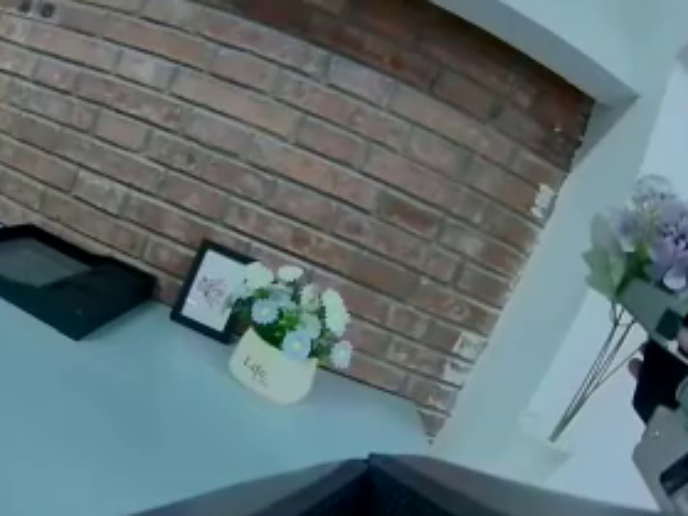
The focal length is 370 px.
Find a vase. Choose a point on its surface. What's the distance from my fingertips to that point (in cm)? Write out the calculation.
Where the fingertips would meet: at (392, 443), depth ≈ 11.0 cm
Vase: at (260, 366), depth ≈ 50.2 cm
Forward = object depth - fingertip depth = 50.2 - 11.0 = 39.2 cm
Right of the fingertips ≈ -15.8 cm
Down from the fingertips ≈ 7.9 cm
Total distance = √(forward² + right² + down²) = √(39.2² + (-15.8)² + 7.9²) = 43.0 cm
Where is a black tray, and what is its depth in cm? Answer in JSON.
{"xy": [67, 287], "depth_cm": 46.8}
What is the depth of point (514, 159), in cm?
63.7
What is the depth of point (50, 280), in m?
0.505
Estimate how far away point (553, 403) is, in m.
0.513
